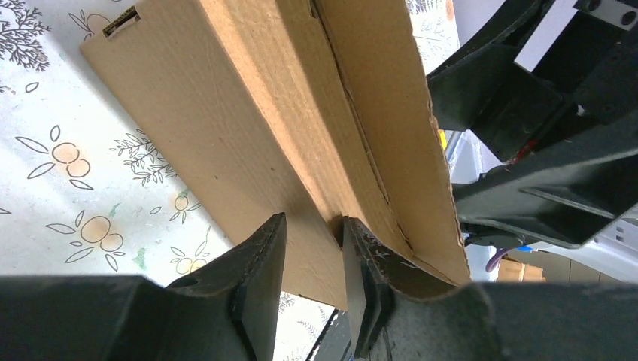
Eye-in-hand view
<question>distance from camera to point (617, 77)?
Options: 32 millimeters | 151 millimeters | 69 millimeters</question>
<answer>151 millimeters</answer>
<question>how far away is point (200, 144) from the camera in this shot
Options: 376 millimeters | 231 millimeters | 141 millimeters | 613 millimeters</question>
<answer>141 millimeters</answer>
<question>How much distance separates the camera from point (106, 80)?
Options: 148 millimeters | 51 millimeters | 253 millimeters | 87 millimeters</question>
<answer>148 millimeters</answer>
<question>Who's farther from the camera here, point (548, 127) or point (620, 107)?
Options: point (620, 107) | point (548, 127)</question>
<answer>point (548, 127)</answer>
